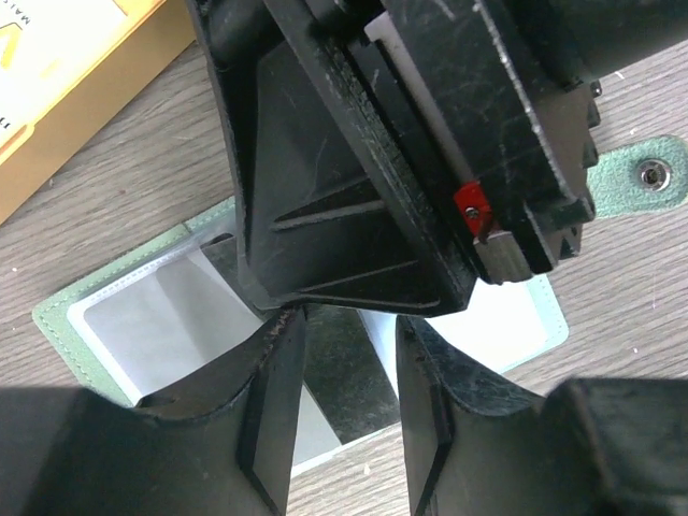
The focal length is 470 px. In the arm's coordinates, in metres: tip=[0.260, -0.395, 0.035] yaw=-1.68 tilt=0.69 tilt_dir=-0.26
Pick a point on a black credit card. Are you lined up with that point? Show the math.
Black credit card: pixel (346, 371)
Spot straight below the gripper: (342, 301)
Gap right in the image: about 0.001 m
Gap up in the image: about -0.024 m
Image right, in the arm's axes = (cos(yaw), sin(yaw)) = (cos(-1.68), sin(-1.68)) = (-0.109, -0.994)
Image up, in the arm's axes = (-sin(yaw), cos(yaw)) = (0.994, -0.109)
Move = gap right * image right + gap up * image up = 0.001 * (-0.109, -0.994) + (-0.024) * (0.994, -0.109) = (-0.024, 0.002) m
Target = tip + move = (0.260, -0.395) + (-0.024, 0.002) = (0.236, -0.393) m
Length of the move = sqrt((-0.024)^2 + 0.002^2) = 0.024 m
Lined up (within 0.02 m)? 0.024 >= 0.02, so no
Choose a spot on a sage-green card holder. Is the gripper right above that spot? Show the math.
Sage-green card holder: pixel (148, 323)
Spot straight below the gripper: (342, 301)
Gap right in the image: about -0.069 m
Gap up in the image: about -0.007 m
Image right, in the arm's axes = (cos(yaw), sin(yaw)) = (cos(-1.68), sin(-1.68)) = (-0.109, -0.994)
Image up, in the arm's axes = (-sin(yaw), cos(yaw)) = (0.994, -0.109)
Move = gap right * image right + gap up * image up = -0.069 * (-0.109, -0.994) + (-0.007) * (0.994, -0.109) = (0.001, 0.069) m
Target = tip + move = (0.260, -0.395) + (0.001, 0.069) = (0.261, -0.326) m
Length of the move = sqrt(0.001^2 + 0.069^2) = 0.069 m
Lined up (within 0.02 m)? 0.069 >= 0.02, so no
